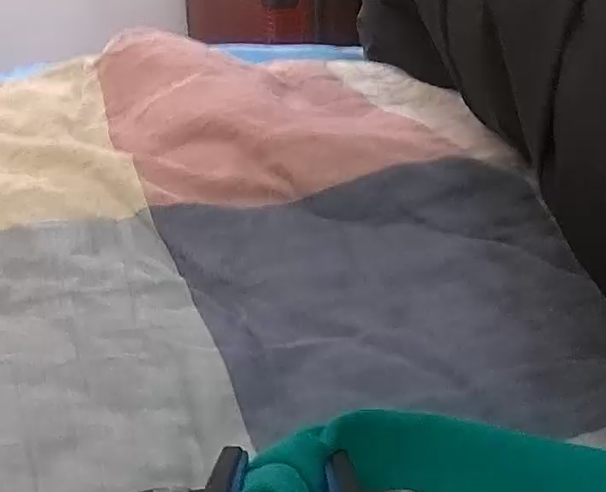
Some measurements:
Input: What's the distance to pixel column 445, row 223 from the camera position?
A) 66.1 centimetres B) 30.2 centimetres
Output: B
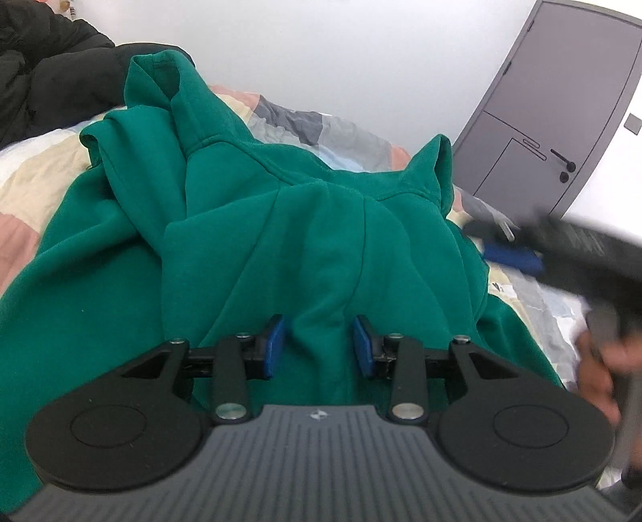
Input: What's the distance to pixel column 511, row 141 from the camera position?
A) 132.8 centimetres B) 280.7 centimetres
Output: A
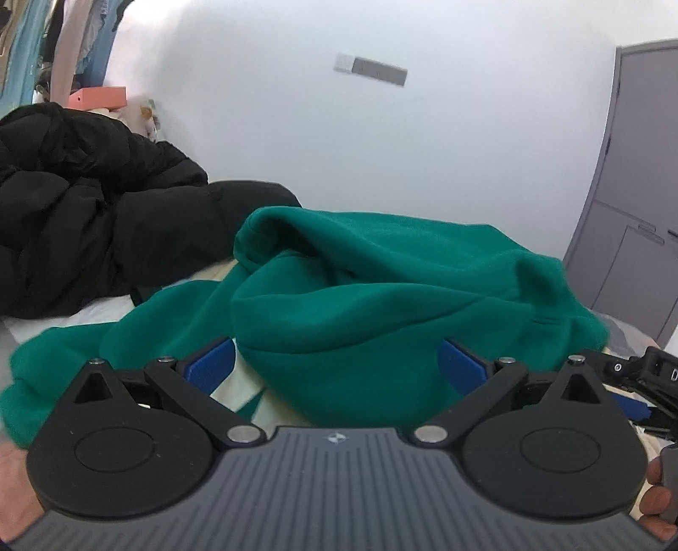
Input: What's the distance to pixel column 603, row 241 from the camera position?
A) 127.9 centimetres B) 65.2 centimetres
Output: A
